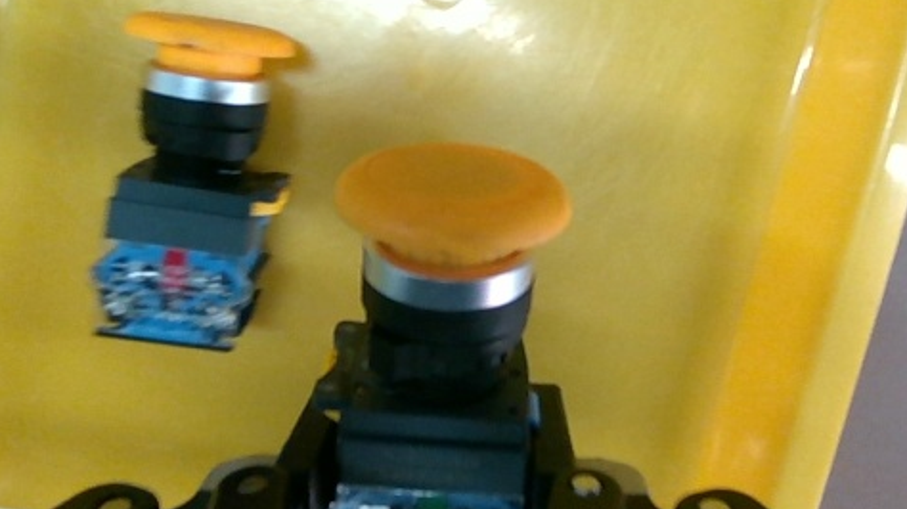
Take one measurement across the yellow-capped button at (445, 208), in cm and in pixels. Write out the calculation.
Physical size ≈ 4.2 cm
Edges: (337, 208), (571, 208)
Size in pixels = 571 - 337 = 234 px
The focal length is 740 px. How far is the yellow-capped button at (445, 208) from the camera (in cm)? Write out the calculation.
Distance from the camera = focal length · physical size / size in pixels = 740 · 4.2 / 234 = 13.3 cm
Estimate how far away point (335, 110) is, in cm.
20.1
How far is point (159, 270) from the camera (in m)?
0.174
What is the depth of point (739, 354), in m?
0.223
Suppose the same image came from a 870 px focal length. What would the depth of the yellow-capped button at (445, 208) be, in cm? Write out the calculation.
Distance from the camera = focal length · physical size / size in pixels = 870 · 4.2 / 234 = 15.6 cm
